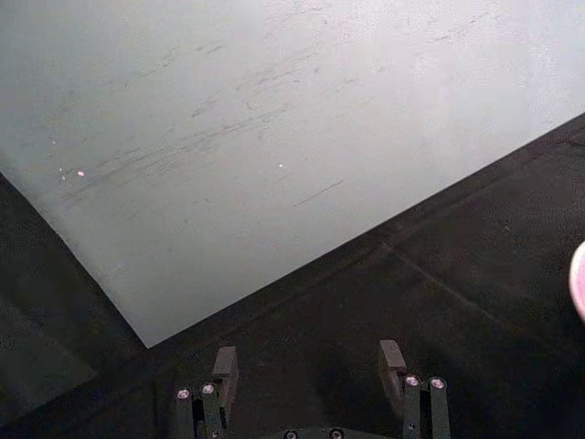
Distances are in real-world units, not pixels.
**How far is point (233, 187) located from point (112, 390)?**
403 mm.

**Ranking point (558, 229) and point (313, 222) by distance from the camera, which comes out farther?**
Point (313, 222).

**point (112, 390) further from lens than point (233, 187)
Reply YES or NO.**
NO.

